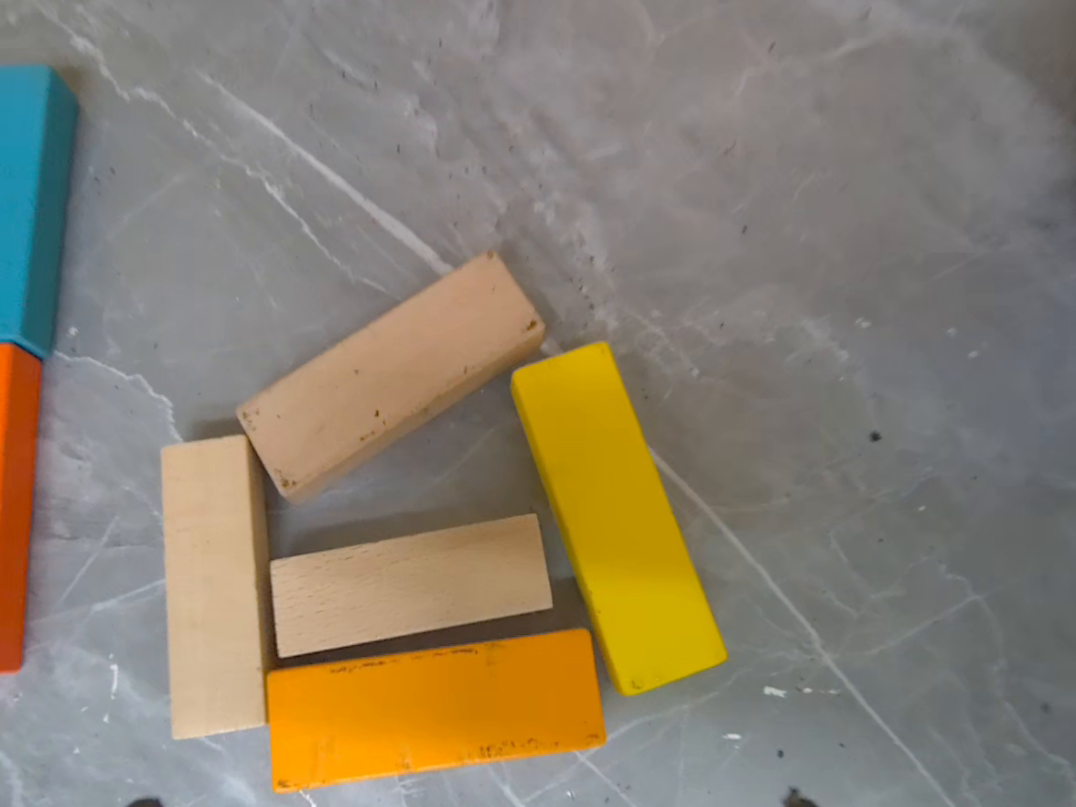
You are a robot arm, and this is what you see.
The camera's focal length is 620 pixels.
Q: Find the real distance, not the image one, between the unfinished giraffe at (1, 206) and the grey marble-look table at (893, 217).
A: 11.7 in.
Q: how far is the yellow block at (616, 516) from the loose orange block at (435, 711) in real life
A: 2.8 in.
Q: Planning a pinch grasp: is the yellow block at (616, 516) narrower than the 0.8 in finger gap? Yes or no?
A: No.
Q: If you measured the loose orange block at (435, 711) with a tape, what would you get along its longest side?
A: 3.5 in.
